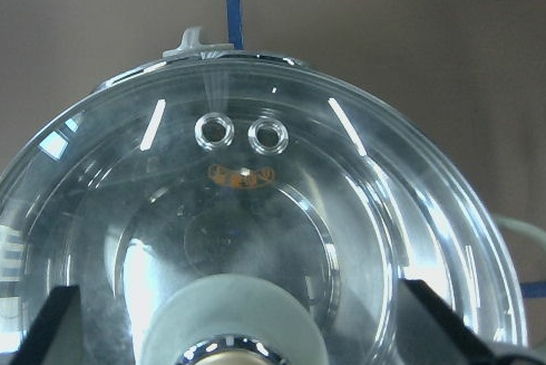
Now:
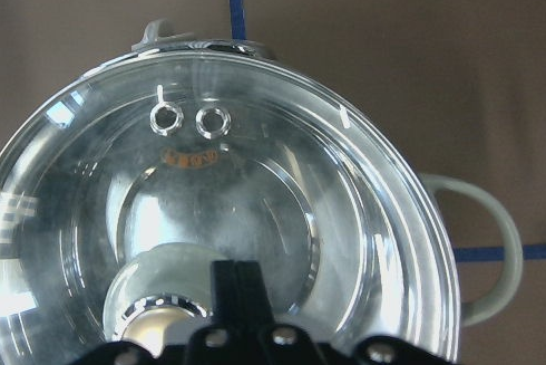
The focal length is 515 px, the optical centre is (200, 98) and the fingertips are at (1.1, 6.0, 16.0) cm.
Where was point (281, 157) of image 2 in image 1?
[302, 184]
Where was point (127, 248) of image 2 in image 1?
[126, 287]
